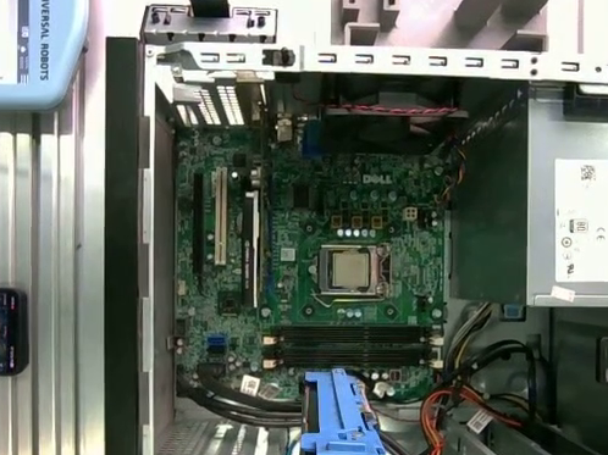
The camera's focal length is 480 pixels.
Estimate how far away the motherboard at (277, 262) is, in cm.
43.9
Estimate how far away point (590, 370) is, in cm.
39.7
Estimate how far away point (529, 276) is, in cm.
30.5
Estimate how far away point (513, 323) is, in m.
0.459
